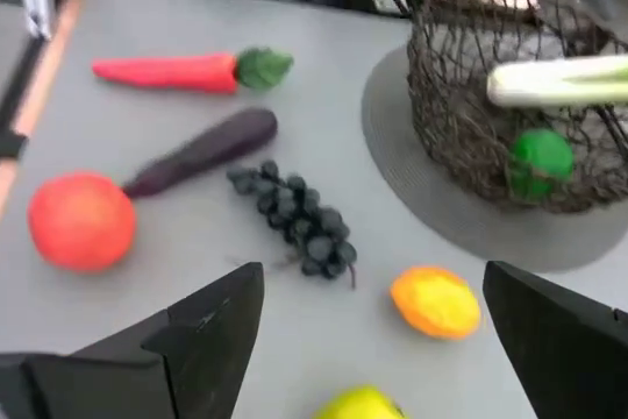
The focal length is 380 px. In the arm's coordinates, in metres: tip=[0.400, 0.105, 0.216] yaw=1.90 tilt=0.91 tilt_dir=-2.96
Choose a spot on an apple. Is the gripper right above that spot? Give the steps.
Apple: at (80, 210)
Where the gripper would land: (298, 374)
Gap right in the picture: about -0.163 m
Gap up in the picture: about 0.093 m
Picture right, in the arm's axes = (cos(yaw), sin(yaw)) = (cos(1.90), sin(1.90)) = (-0.323, 0.946)
Picture up, in the arm's axes = (-sin(yaw), cos(yaw)) = (-0.946, -0.323)
Move = gap right * picture right + gap up * picture up = -0.163 * (-0.323, 0.946) + 0.093 * (-0.946, -0.323) = (-0.035, -0.184) m
New position = tip + move = (0.400, 0.105) + (-0.035, -0.184) = (0.365, -0.079) m
Distance to move = sqrt((-0.035)^2 + (-0.184)^2) = 0.187 m
Lined up (within 0.02 m)? 0.187 >= 0.02, so no
